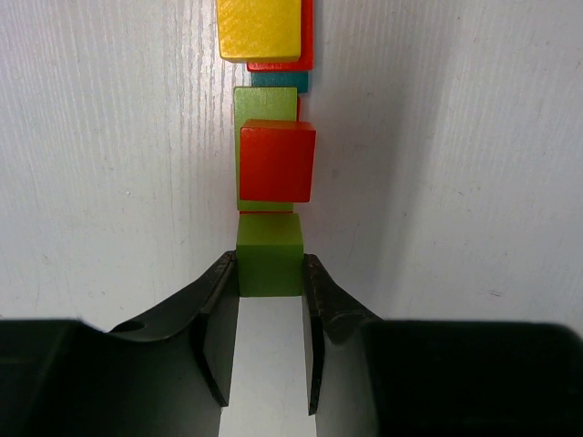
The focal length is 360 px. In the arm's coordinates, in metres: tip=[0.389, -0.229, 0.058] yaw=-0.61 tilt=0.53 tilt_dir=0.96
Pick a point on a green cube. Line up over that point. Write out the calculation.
Green cube: pixel (270, 241)
Where the gripper would land: (271, 262)
Offset right in the picture ≈ 0.000 m
Offset up in the picture ≈ 0.014 m
Picture right, in the arm's axes = (cos(yaw), sin(yaw)) = (cos(-0.61), sin(-0.61)) = (0.820, -0.573)
Picture up, in the arm's axes = (-sin(yaw), cos(yaw)) = (0.573, 0.820)
Move = offset right × picture right + offset up × picture up = 0.000 × (0.820, -0.573) + 0.014 × (0.573, 0.820) = (0.008, 0.011) m
Target = tip + move = (0.389, -0.229) + (0.008, 0.011) = (0.397, -0.218) m
Length of the move = √(0.008² + 0.011²) = 0.014 m
Lined up already (within 0.02 m)? 0.014 < 0.02, so yes
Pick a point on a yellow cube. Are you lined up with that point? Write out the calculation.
Yellow cube: pixel (260, 31)
Where the gripper would land: (271, 262)
Offset right in the picture ≈ -0.002 m
Offset up in the picture ≈ 0.084 m
Picture right, in the arm's axes = (cos(yaw), sin(yaw)) = (cos(-0.61), sin(-0.61)) = (0.820, -0.573)
Picture up, in the arm's axes = (-sin(yaw), cos(yaw)) = (0.573, 0.820)
Move = offset right × picture right + offset up × picture up = -0.002 × (0.820, -0.573) + 0.084 × (0.573, 0.820) = (0.046, 0.070) m
Target = tip + move = (0.389, -0.229) + (0.046, 0.070) = (0.435, -0.159) m
Length of the move = √(0.046² + 0.070²) = 0.084 m
Lined up (within 0.02 m)? 0.084 ≥ 0.02, so no
